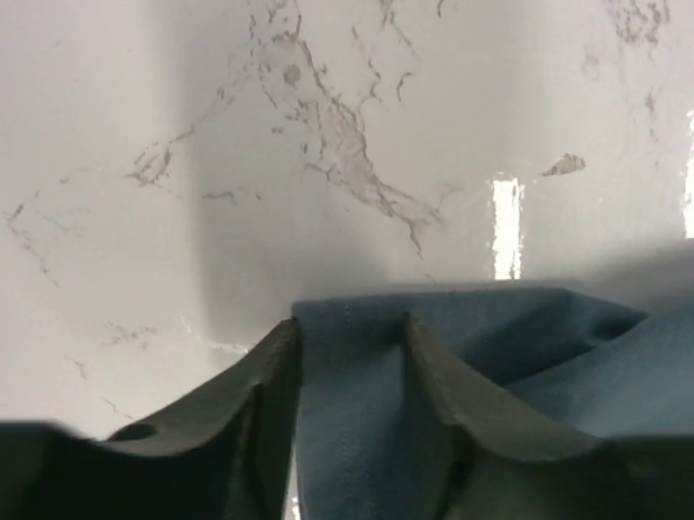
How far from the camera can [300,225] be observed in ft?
0.482

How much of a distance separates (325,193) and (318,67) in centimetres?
3.2

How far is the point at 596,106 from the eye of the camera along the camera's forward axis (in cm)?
14.2

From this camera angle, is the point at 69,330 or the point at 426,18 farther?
the point at 69,330

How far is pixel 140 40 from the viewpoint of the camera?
12.8 centimetres

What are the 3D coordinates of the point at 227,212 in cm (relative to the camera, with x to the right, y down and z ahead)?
(-3.2, -1.3, 14.4)

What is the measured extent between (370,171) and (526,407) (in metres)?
0.078

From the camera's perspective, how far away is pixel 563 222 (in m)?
0.152

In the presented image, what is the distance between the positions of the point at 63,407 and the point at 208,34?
11.5cm

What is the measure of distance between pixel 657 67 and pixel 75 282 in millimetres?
167

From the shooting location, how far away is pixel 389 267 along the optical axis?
0.502 feet

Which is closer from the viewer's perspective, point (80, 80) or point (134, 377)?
point (80, 80)

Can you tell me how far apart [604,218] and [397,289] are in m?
0.063

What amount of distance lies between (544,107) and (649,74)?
29mm

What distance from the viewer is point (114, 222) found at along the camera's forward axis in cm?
14.2

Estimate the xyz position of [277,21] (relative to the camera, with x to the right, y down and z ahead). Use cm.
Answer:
(-1.7, -5.7, 12.9)

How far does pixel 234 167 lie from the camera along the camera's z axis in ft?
0.460

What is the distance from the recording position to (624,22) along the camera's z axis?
135 mm

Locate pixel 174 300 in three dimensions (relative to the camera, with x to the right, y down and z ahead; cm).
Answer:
(-4.9, 1.1, 15.1)

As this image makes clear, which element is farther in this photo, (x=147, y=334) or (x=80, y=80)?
(x=147, y=334)

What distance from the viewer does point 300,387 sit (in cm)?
15.3
